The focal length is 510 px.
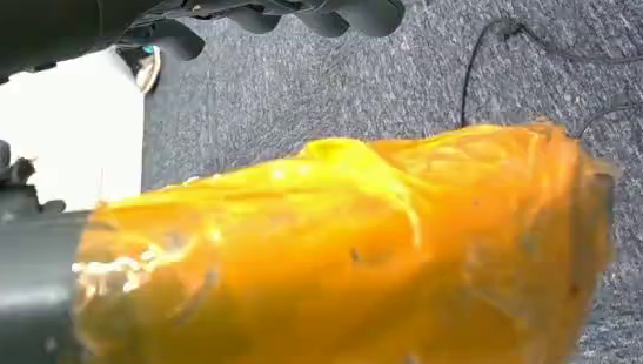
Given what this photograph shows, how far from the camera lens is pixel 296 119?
564mm

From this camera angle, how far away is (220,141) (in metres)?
0.667

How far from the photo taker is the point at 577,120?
0.360m

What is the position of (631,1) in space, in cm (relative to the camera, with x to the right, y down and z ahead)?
(20.0, -11.8, 34.3)

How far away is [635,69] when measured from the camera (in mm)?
339

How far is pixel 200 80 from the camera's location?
72.1 centimetres

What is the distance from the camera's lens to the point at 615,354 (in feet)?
1.099

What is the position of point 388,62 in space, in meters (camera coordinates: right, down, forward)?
(0.061, -0.113, 0.478)

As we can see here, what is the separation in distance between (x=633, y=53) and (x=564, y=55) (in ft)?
0.133

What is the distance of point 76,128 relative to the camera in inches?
25.72

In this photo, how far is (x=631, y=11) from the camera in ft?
1.125

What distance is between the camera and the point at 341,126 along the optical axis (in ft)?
1.684

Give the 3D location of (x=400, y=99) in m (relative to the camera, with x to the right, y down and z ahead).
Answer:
(0.070, -0.076, 0.465)
